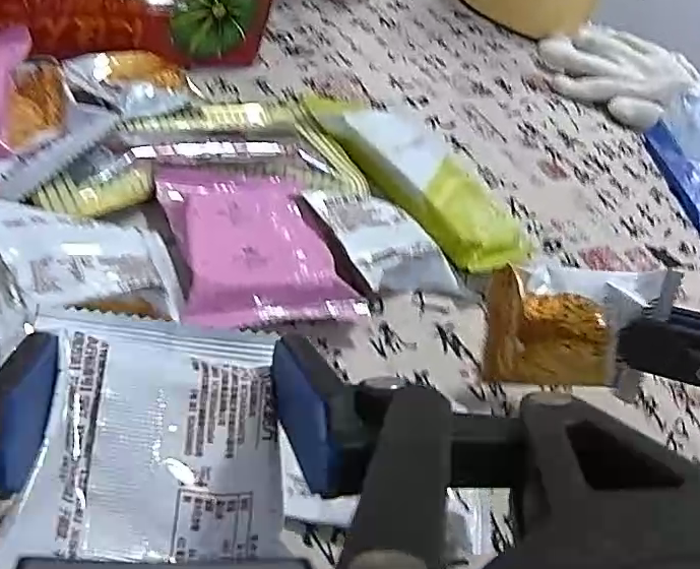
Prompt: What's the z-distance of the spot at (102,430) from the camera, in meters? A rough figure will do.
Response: 0.13

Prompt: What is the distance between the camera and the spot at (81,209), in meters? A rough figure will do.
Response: 0.29

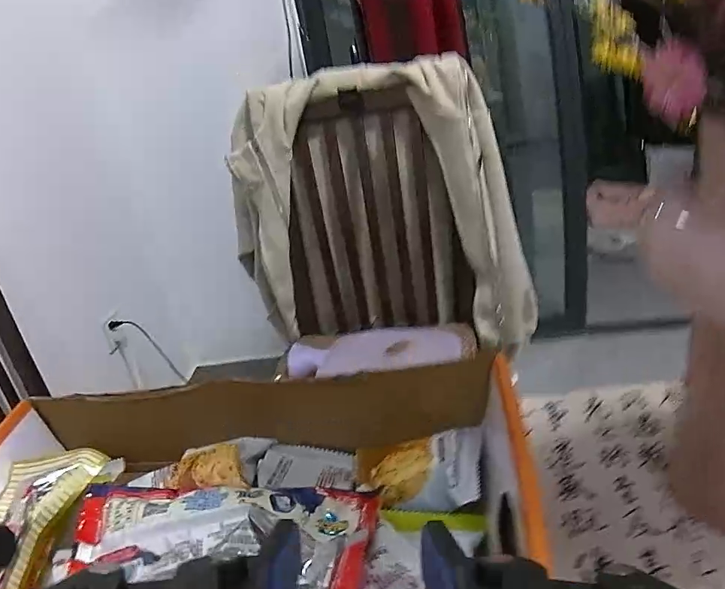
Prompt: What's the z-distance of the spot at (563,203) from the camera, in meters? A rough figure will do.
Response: 1.66

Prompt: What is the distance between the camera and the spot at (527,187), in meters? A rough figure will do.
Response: 1.83

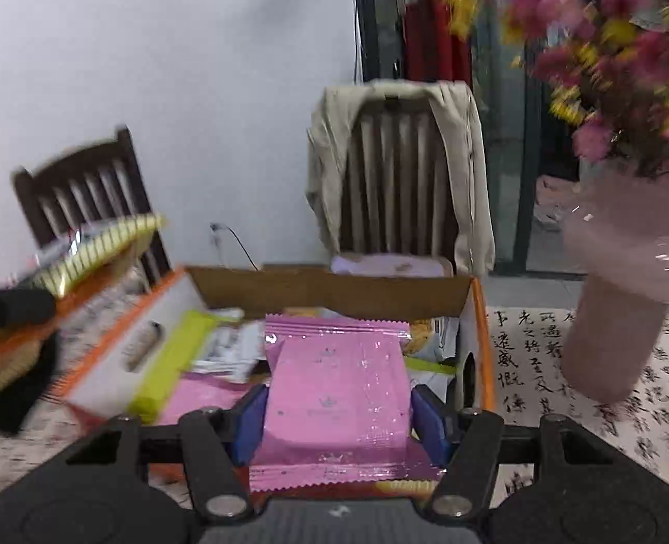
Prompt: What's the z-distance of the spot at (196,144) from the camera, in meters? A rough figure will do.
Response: 1.30

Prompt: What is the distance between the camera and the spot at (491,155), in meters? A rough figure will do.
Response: 1.74

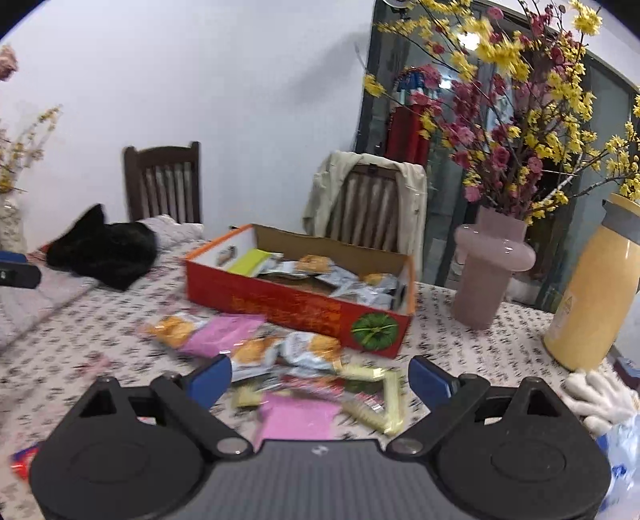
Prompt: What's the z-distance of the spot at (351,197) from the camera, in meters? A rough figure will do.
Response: 1.25

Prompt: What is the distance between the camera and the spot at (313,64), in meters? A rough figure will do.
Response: 1.43

